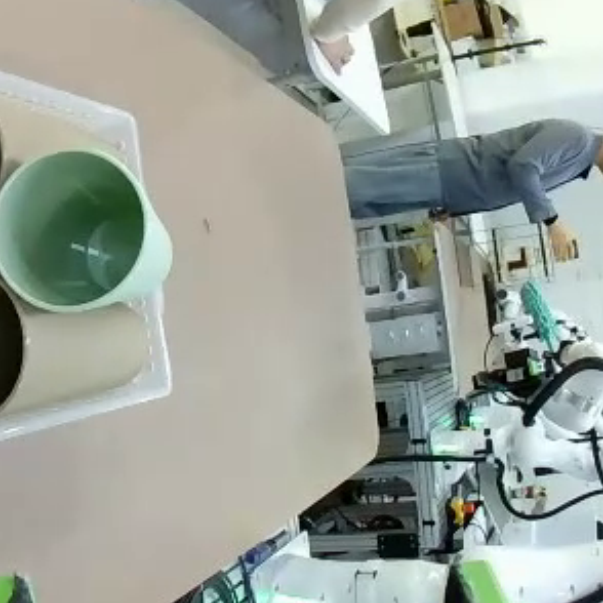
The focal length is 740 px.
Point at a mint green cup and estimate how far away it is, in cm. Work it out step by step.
Location: (78, 234)
Opposite edges: (57, 152), (96, 307)
Size in the image = √((96 − 57)² + (307 − 152)²) = 160 px
Physical size ≈ 8.6 cm
Depth = focal length × physical size ÷ size in the image = 740 × 8.6 ÷ 160 = 39.8 cm
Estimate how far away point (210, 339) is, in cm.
75.0
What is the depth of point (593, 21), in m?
3.725
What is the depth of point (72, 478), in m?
0.539
